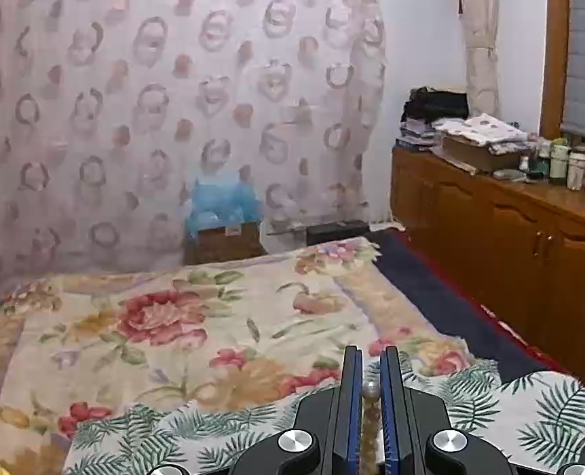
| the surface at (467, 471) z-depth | 0.06 m. |
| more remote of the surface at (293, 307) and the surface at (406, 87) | The surface at (406, 87). |
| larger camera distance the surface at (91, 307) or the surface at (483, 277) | The surface at (483, 277). |
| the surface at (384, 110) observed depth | 2.22 m. |
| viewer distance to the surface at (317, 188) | 2.23 m. |
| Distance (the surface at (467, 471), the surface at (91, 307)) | 1.32 m. |
